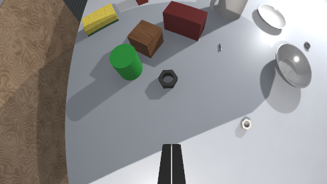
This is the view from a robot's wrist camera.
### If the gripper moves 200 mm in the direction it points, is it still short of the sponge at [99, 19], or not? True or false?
true

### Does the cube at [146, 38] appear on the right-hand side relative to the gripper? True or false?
false

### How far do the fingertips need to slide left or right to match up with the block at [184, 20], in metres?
right 0.025 m

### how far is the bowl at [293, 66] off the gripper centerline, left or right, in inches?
right 12.0 in

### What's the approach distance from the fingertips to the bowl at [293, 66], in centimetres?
22.1 cm

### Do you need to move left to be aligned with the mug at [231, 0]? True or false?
false

